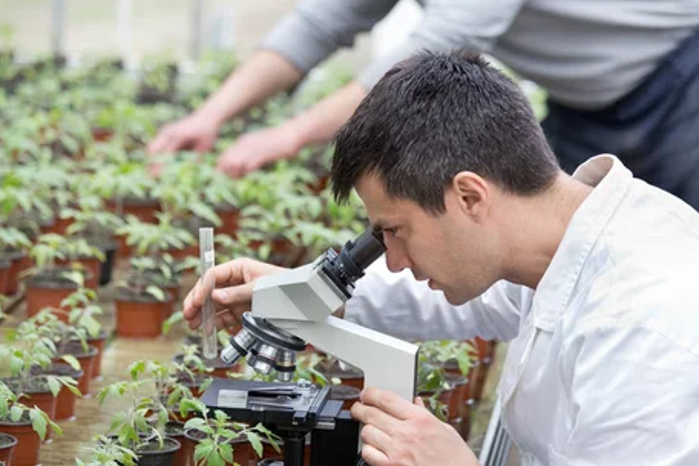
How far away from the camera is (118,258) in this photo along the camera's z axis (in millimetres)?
3466

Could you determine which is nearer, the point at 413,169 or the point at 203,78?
the point at 413,169

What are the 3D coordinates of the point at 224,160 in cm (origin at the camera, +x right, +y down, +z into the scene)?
(-33, -19, 347)

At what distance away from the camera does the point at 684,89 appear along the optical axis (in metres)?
3.29

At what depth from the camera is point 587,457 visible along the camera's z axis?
1590 millimetres

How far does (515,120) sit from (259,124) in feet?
10.1

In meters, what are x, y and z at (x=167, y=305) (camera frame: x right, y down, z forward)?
(-0.39, 0.16, 2.85)

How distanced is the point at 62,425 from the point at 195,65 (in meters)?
4.16

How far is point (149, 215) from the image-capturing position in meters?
3.62

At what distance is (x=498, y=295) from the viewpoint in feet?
7.03

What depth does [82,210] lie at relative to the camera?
11.3 feet

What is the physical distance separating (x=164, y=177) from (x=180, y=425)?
1.48m

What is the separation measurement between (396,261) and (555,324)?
23 centimetres

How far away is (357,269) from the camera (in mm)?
1784

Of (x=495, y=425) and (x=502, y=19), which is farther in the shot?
(x=502, y=19)

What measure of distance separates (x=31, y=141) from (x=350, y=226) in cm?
106

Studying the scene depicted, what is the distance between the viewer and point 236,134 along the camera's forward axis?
455 cm

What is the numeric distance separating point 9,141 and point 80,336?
56.1 inches

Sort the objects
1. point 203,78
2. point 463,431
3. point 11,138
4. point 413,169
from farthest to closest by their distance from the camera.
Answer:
1. point 203,78
2. point 11,138
3. point 463,431
4. point 413,169

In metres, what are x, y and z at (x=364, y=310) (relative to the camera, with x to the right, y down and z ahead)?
(0.02, 0.13, 2.17)

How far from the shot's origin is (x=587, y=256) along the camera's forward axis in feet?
5.65

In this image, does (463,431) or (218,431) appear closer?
(218,431)

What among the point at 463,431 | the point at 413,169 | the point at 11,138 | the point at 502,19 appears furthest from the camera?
the point at 11,138
